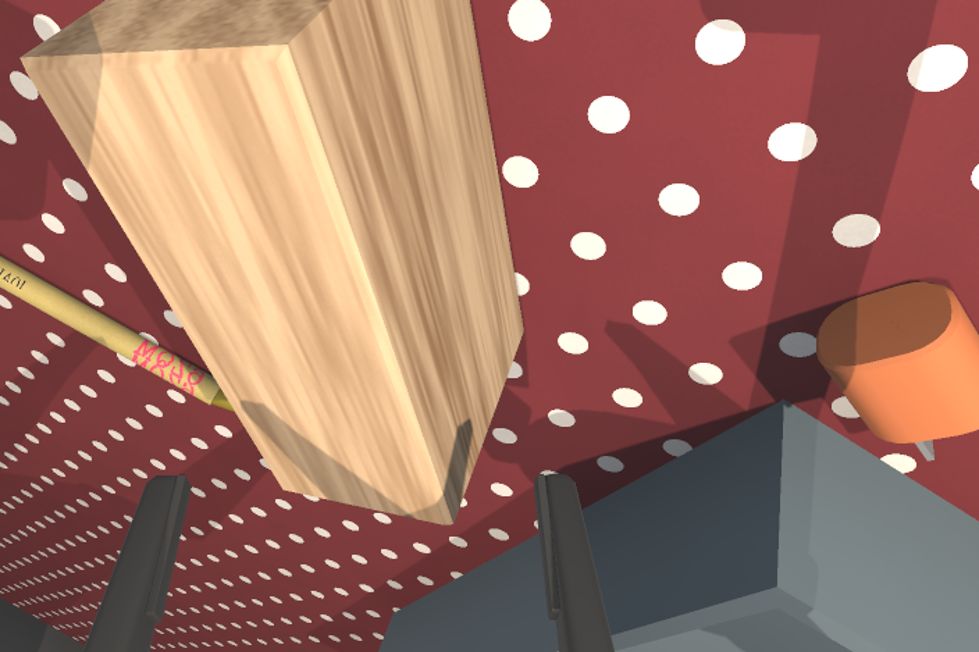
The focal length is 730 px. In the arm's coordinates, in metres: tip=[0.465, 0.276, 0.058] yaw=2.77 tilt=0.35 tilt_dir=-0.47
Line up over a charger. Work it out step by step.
Charger: pixel (912, 366)
Where the gripper would land: (389, 423)
Offset right in the picture ~ 0.092 m
Offset up in the picture ~ 0.008 m
Picture right, in the arm's axes = (cos(yaw), sin(yaw)) = (cos(2.77), sin(2.77)) = (-0.932, 0.363)
Picture up, in the arm's axes = (-sin(yaw), cos(yaw)) = (-0.363, -0.932)
Move = offset right * picture right + offset up * picture up = 0.092 * (-0.932, 0.363) + 0.008 * (-0.363, -0.932) = (-0.089, 0.026) m
Target = tip + move = (0.465, 0.276) + (-0.089, 0.026) = (0.376, 0.302) m
Distance to move = sqrt((-0.089)**2 + 0.026**2) = 0.093 m
Lined up already (within 0.02 m)? 0.093 >= 0.02, so no
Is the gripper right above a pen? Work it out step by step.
Pen: pixel (75, 313)
Where the gripper would land: (389, 423)
Offset right in the picture ~ -0.152 m
Offset up in the picture ~ -0.085 m, ignoring height (the point only appears above the landing spot because of the viewpoint)
Picture right, in the arm's axes = (cos(yaw), sin(yaw)) = (cos(2.77), sin(2.77)) = (-0.932, 0.363)
Picture up, in the arm's axes = (-sin(yaw), cos(yaw)) = (-0.363, -0.932)
Move = offset right * picture right + offset up * picture up = -0.152 * (-0.932, 0.363) + (-0.085) * (-0.363, -0.932) = (0.173, 0.024) m
Target = tip + move = (0.465, 0.276) + (0.173, 0.024) = (0.638, 0.300) m
Distance to move = sqrt(0.173**2 + 0.024**2) = 0.175 m
Lined up (within 0.02 m)? 0.175 >= 0.02, so no
